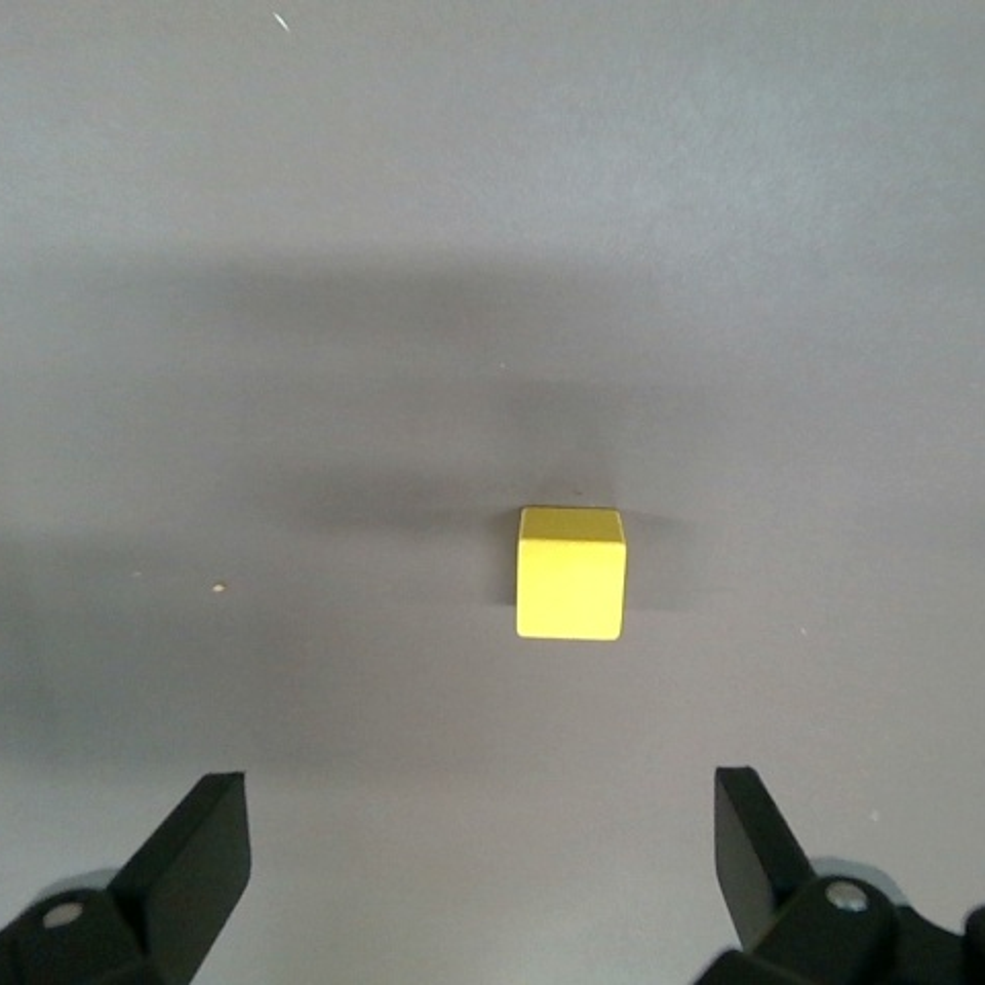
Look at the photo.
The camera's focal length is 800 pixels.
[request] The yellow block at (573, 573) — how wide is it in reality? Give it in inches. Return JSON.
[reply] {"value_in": 2.0}
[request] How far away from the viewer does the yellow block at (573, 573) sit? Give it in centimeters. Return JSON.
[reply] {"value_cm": 36.5}
